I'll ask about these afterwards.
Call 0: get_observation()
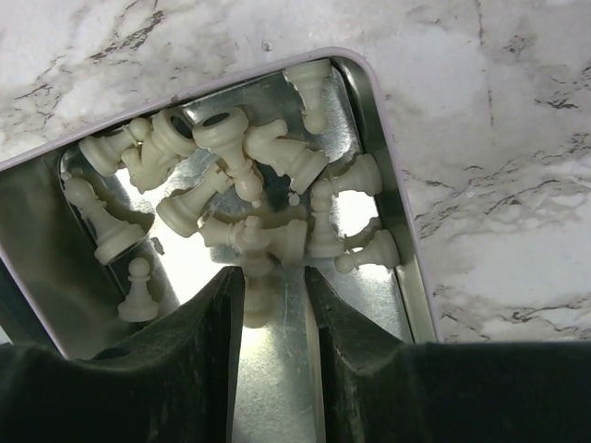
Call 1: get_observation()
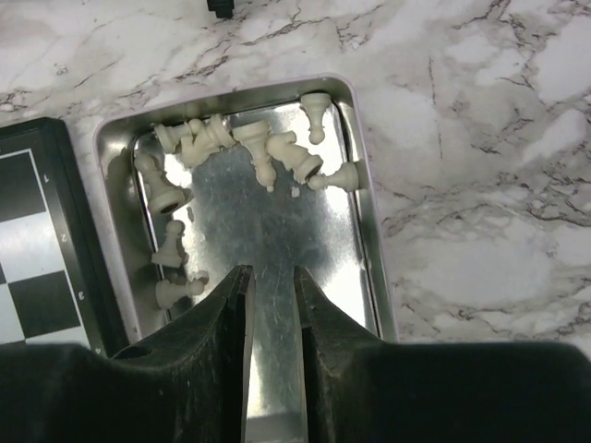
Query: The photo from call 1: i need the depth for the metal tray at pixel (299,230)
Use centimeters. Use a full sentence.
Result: The estimated depth of the metal tray at pixel (299,230) from the camera is 22.2 centimetres.
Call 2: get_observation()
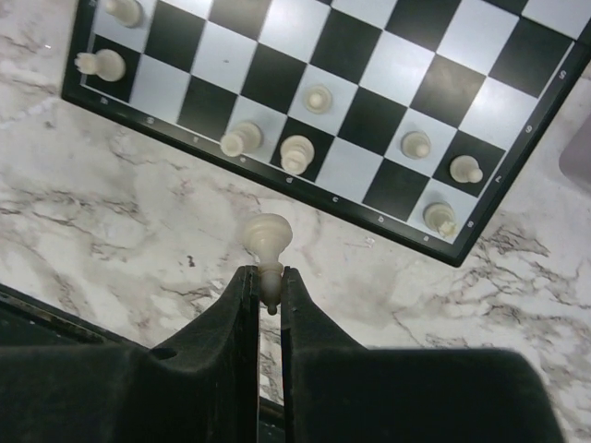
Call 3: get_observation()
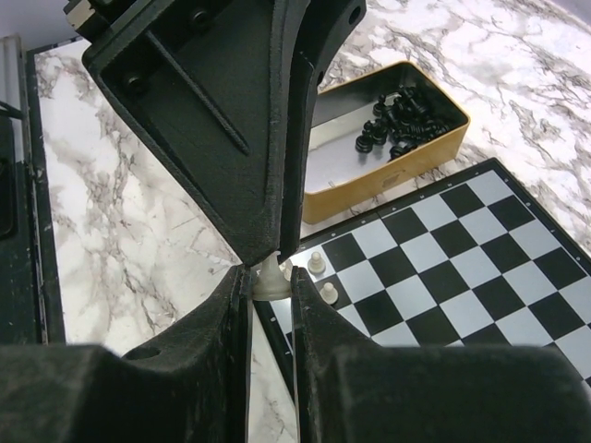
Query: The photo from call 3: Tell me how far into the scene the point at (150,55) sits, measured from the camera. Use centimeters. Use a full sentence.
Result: The camera depth at the point at (150,55) is 13.1 centimetres.
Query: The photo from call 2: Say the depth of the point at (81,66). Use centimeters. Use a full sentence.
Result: From the lens, the point at (81,66) is about 21.7 centimetres away.
